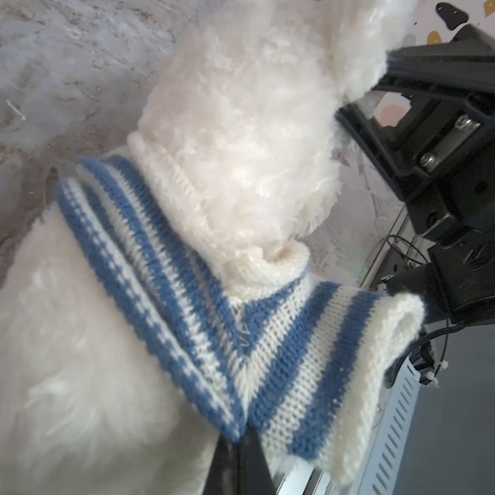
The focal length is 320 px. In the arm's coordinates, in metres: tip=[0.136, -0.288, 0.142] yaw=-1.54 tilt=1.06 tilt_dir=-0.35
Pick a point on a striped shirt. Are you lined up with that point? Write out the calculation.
Striped shirt: at (257, 360)
Going straight down, the gripper lands at: (110, 451)
Gap right in the picture: about 0.002 m
Gap up in the picture: about 0.023 m
Picture right, in the arm's axes = (cos(yaw), sin(yaw)) = (cos(-1.54), sin(-1.54)) = (0.031, -1.000)
Picture up, in the arm's axes = (-sin(yaw), cos(yaw)) = (1.000, 0.031)
Move = gap right * picture right + gap up * picture up = 0.002 * (0.031, -1.000) + 0.023 * (1.000, 0.031) = (0.023, -0.001) m
New position = tip + move = (0.136, -0.288) + (0.023, -0.001) = (0.159, -0.289) m
Length of the move = sqrt(0.023^2 + (-0.001)^2) = 0.023 m
Lined up (within 0.02 m)? 0.023 >= 0.02, so no
